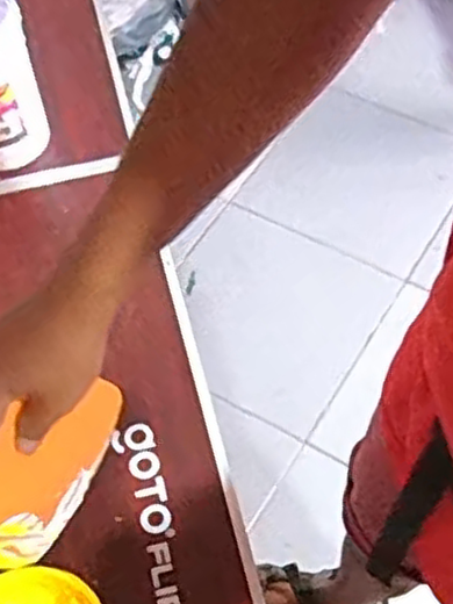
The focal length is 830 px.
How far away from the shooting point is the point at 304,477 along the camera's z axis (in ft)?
4.575

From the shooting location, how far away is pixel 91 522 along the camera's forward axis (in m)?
0.651

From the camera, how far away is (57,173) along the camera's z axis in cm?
85.7

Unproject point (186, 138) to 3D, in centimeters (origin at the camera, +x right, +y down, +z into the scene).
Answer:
(-2.1, -8.5, 45.5)

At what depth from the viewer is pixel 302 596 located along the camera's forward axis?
119.6 cm

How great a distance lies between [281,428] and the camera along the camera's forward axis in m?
1.429

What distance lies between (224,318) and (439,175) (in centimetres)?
52.5

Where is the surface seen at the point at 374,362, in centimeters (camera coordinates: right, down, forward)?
(26.7, 11.4, 149.3)

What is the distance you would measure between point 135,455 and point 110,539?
7.4 cm

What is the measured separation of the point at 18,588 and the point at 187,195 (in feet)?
1.003

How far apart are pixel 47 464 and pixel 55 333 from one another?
0.114 metres

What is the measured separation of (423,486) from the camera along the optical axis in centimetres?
50.3

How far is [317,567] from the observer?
130.1 cm

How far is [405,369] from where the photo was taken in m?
0.586

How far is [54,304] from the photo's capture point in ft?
1.611

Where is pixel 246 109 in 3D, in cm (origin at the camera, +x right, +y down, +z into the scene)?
(1.1, -9.9, 45.2)
